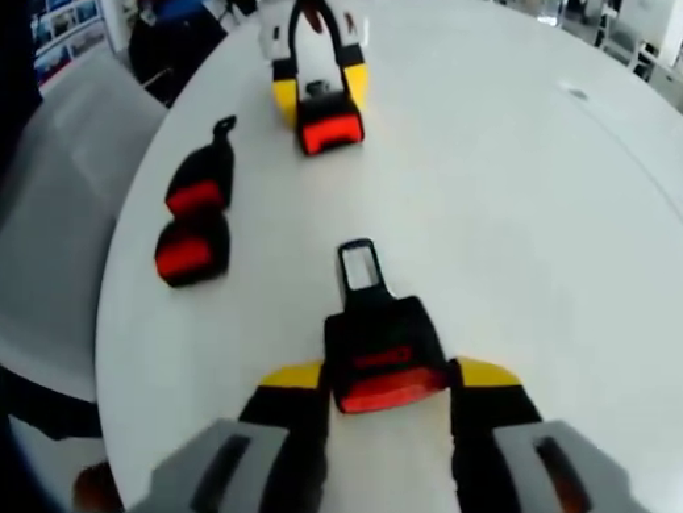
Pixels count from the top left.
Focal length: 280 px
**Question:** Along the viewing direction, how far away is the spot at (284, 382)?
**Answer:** roughly 91 millimetres

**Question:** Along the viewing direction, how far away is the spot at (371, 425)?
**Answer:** roughly 115 millimetres

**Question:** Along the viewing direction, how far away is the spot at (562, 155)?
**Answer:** roughly 179 millimetres

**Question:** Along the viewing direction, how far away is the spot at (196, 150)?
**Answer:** roughly 213 millimetres

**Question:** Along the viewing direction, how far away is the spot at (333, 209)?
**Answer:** roughly 183 millimetres

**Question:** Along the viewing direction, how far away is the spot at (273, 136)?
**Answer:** roughly 243 millimetres

